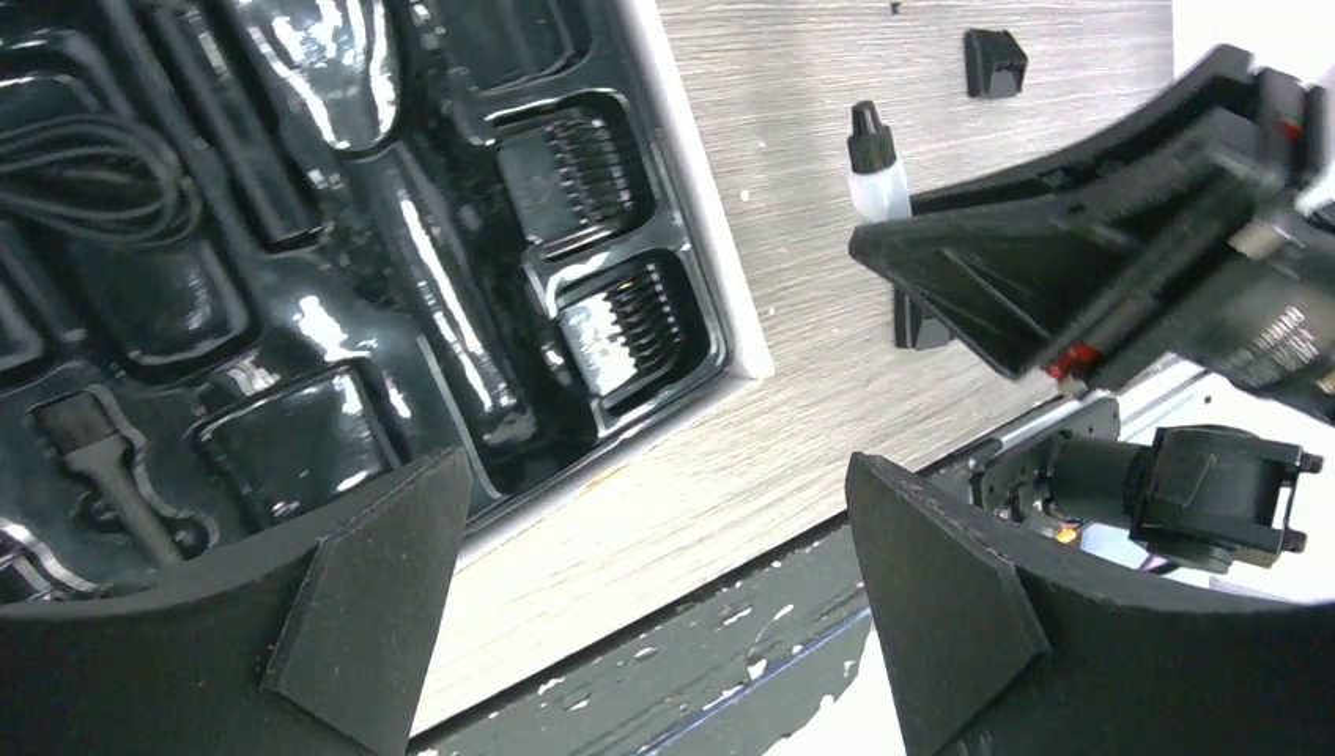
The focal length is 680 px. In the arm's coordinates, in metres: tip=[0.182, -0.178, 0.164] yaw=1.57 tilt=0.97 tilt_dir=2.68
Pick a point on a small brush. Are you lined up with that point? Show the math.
Small brush: pixel (90, 441)
Spot straight below the gripper: (482, 420)
Gap right in the picture ≈ -0.108 m
Gap up in the picture ≈ 0.001 m
Picture right, in the arm's axes = (cos(yaw), sin(yaw)) = (cos(1.57), sin(1.57)) = (0.001, 1.000)
Picture up, in the arm's axes = (-sin(yaw), cos(yaw)) = (-1.000, 0.001)
Move = gap right × picture right + gap up × picture up = -0.108 × (0.001, 1.000) + 0.001 × (-1.000, 0.001) = (-0.001, -0.108) m
Goal = tip + move = (0.182, -0.178) + (-0.001, -0.108) = (0.181, -0.286) m
Length of the move = √((-0.001)² + (-0.108)²) = 0.108 m
Lined up (within 0.02 m)? 0.108 ≥ 0.02, so no
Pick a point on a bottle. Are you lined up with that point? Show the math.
Bottle: pixel (877, 180)
Spot straight below the gripper: (482, 420)
Gap right in the picture ≈ 0.124 m
Gap up in the picture ≈ 0.088 m
Picture right, in the arm's axes = (cos(yaw), sin(yaw)) = (cos(1.57), sin(1.57)) = (0.001, 1.000)
Picture up, in the arm's axes = (-sin(yaw), cos(yaw)) = (-1.000, 0.001)
Move = gap right × picture right + gap up × picture up = 0.124 × (0.001, 1.000) + 0.088 × (-1.000, 0.001) = (-0.088, 0.124) m
Goal = tip + move = (0.182, -0.178) + (-0.088, 0.124) = (0.094, -0.054) m
Length of the move = √((-0.088)² + 0.124²) = 0.152 m
Lined up (within 0.02 m)? 0.152 ≥ 0.02, so no
